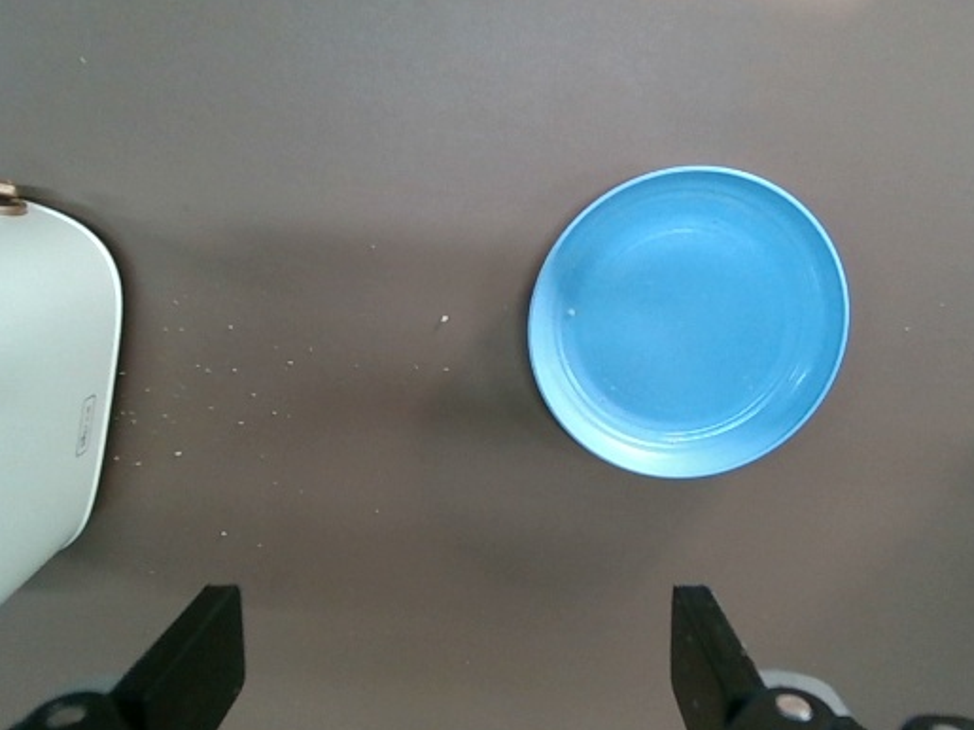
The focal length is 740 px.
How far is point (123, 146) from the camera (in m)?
0.433
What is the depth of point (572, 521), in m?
0.506
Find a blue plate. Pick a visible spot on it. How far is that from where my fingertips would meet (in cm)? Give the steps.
Where the fingertips would meet: at (459, 600), depth ≈ 16.4 cm
Blue plate: at (691, 307), depth ≈ 46.5 cm
Ahead = object depth - fingertip depth = 46.5 - 16.4 = 30.1 cm
Right of the fingertips ≈ 12.8 cm
Down from the fingertips ≈ -7.3 cm
Distance = √(ahead² + right² + down²) = √(30.1² + 12.8² + (-7.3)²) = 33.5 cm
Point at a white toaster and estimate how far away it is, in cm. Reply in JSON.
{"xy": [4, 286], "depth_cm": 33.8}
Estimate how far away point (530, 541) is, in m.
0.509
